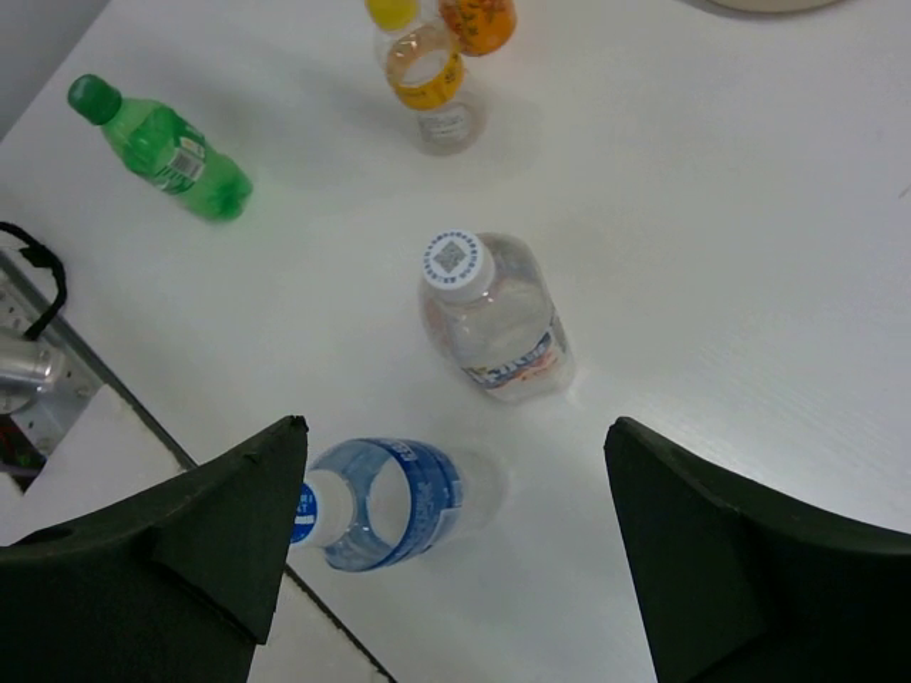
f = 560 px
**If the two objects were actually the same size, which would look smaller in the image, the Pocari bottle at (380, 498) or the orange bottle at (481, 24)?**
the orange bottle

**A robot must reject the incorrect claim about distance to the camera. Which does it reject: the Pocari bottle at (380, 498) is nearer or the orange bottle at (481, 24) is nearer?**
the orange bottle is nearer

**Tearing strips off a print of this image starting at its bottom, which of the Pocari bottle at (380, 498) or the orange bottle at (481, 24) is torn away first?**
the Pocari bottle

